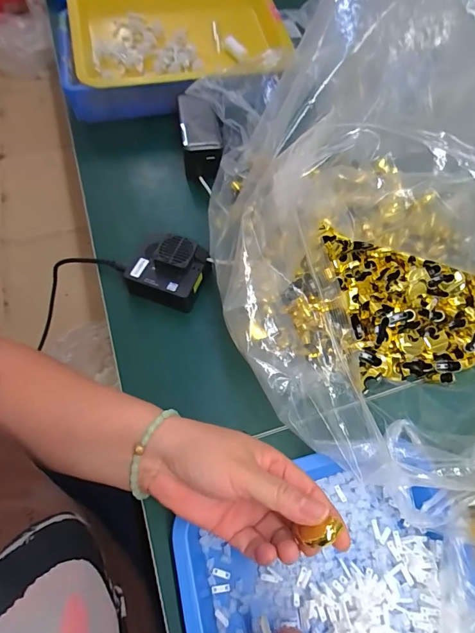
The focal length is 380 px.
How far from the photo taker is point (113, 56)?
23.46 inches

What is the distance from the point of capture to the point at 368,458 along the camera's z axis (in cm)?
32.1

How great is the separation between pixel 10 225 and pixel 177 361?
5.229 ft

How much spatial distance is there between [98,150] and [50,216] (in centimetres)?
109.7

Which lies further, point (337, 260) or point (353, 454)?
point (337, 260)

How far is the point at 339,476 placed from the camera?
341 millimetres

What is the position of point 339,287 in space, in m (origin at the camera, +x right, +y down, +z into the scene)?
(0.111, -0.032, 0.414)

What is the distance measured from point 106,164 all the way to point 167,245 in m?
0.232

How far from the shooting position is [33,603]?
0.704 feet

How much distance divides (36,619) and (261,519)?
147 millimetres

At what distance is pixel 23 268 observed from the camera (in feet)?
4.168

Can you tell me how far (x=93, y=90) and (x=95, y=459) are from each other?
20.49 inches

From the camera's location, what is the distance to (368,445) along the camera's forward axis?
0.322m

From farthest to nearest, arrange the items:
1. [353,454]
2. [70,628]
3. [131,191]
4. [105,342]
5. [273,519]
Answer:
1. [105,342]
2. [131,191]
3. [353,454]
4. [273,519]
5. [70,628]

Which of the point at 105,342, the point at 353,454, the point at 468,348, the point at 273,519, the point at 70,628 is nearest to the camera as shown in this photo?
the point at 70,628

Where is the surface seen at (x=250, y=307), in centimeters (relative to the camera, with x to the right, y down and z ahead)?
(1.0, -0.8, 31.5)

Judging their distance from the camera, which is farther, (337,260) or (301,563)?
(337,260)

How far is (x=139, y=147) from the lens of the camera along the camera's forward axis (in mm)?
576

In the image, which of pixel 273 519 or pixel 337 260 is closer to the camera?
pixel 273 519

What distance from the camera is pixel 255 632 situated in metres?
0.288

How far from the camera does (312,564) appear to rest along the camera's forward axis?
1.007 ft

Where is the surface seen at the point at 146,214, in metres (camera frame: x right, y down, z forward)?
(-0.127, -0.142, 0.532)

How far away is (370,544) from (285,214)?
31.3cm
